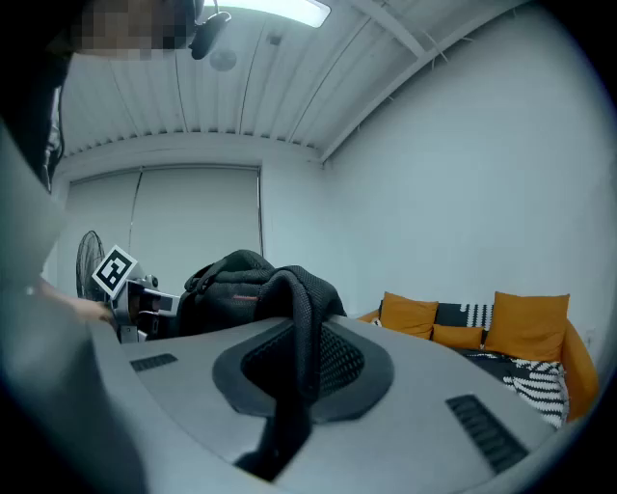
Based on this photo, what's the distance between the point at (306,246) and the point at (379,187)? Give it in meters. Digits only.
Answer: 1.02
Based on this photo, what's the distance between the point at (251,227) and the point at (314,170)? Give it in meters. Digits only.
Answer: 1.15
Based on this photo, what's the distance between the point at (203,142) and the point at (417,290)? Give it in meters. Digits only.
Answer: 2.61
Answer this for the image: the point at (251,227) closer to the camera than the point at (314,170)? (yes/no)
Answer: Yes
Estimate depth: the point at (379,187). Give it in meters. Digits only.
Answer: 1.30
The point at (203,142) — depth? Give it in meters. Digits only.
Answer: 1.23
